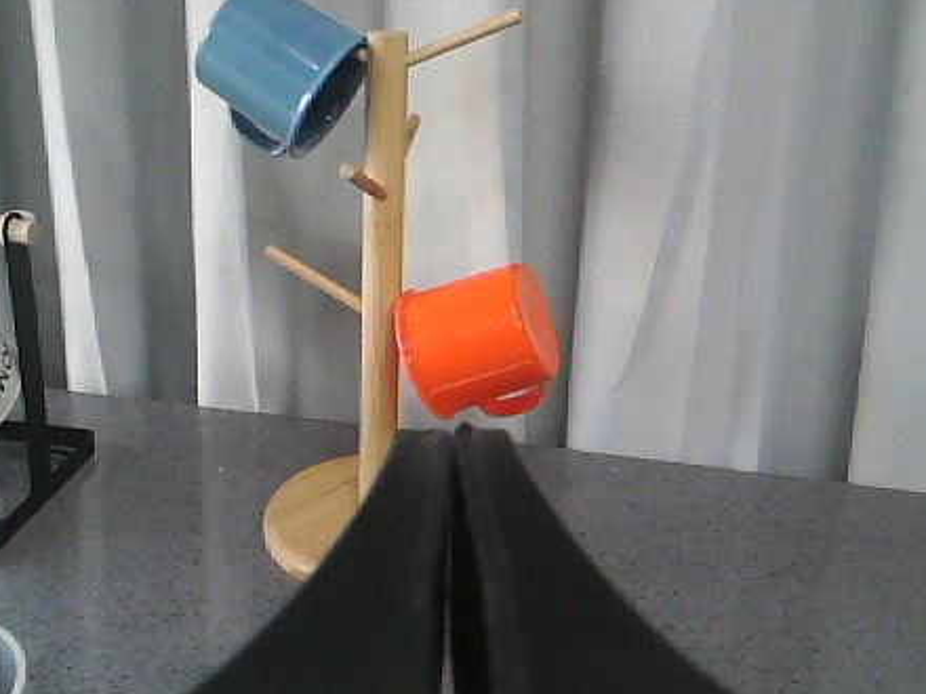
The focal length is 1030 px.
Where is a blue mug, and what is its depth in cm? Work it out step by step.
Location: (278, 59)
Edge pixels: (208, 30), (344, 111)
Span in pixels = sqrt((344 - 208)^2 + (111 - 30)^2) = 158 px
True span: about 8.3 cm
Distance from the camera = focal length * true span / span in pixels = 1030 * 8.3 / 158 = 54.1 cm
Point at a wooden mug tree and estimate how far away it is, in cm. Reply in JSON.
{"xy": [316, 501], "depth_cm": 62.0}
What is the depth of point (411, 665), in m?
0.069
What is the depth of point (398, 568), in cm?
8.2
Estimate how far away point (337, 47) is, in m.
0.521
